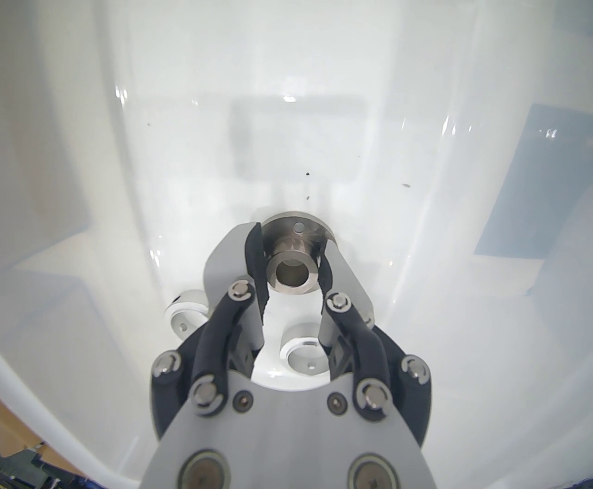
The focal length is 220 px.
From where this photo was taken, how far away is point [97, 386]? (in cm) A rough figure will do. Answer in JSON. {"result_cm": 18}
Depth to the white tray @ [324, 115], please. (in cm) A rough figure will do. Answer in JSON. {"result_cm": 11}
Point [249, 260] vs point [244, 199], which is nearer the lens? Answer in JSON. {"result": "point [249, 260]"}
